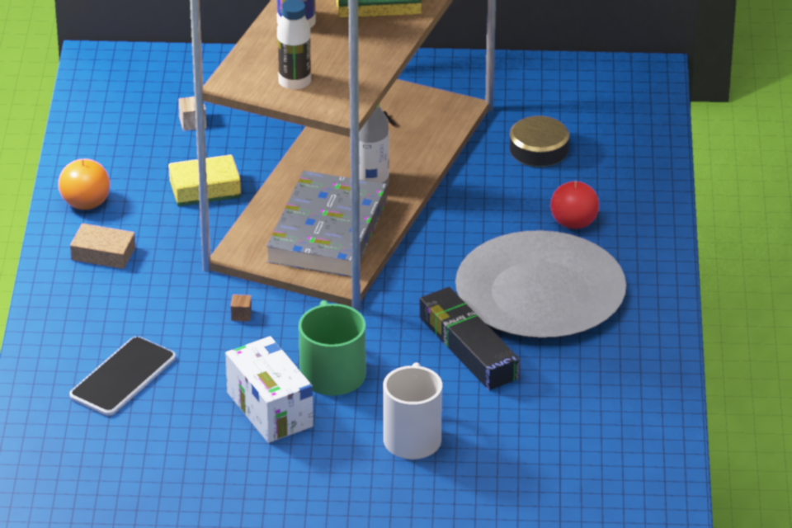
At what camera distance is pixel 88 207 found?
184.69 inches

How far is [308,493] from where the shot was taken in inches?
167.25

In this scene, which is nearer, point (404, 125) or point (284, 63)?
point (284, 63)

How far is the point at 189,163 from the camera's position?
4739 mm

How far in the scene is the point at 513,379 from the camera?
4.42 meters

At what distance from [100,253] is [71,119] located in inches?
13.78

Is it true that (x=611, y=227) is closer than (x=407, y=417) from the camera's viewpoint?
No

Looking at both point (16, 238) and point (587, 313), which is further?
point (16, 238)

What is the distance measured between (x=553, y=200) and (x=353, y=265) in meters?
0.34

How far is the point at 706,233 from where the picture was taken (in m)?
5.98

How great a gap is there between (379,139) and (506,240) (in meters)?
0.23

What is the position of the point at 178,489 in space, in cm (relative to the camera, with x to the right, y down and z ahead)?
(-27.6, 28.6, 425.4)

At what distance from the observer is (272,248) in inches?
180.31

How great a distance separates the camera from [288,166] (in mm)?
4769

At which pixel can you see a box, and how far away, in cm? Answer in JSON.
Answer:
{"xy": [269, 389], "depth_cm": 429.9}

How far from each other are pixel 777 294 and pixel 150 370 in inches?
68.19

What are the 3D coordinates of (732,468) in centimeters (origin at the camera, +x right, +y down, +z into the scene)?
(55.0, 33.4, 548.8)

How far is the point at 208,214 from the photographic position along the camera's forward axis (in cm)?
454.4
